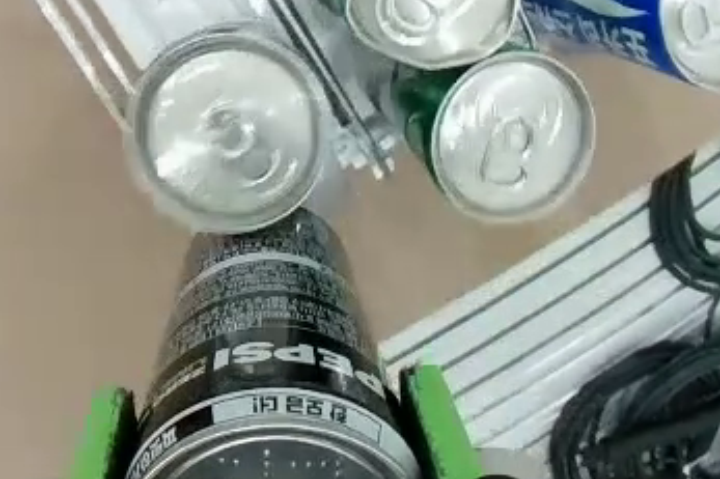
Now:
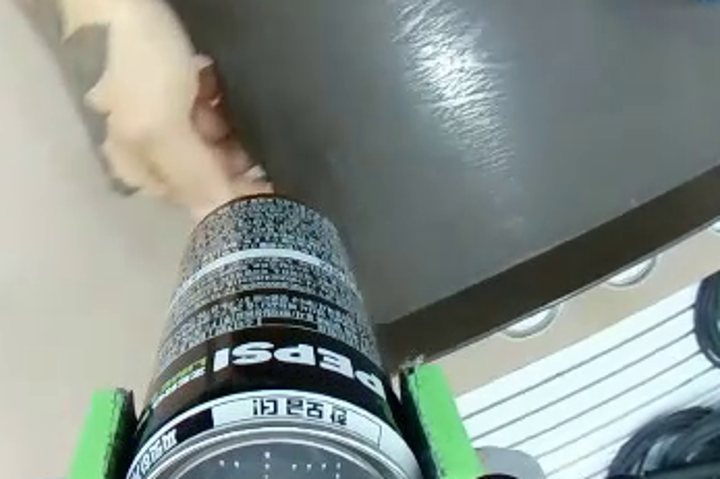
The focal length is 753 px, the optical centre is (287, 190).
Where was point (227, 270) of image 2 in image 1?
moved
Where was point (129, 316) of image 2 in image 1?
out of view
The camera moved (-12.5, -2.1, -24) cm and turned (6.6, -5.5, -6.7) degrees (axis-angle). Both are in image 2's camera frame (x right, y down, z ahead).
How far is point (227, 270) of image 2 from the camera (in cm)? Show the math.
Match in image 1: it moved, so can't triangulate
Estimated depth ≈ 18.3 cm
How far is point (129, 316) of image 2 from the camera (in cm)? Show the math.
Match in image 1: out of view, so can't triangulate
Estimated depth ≈ 61.8 cm
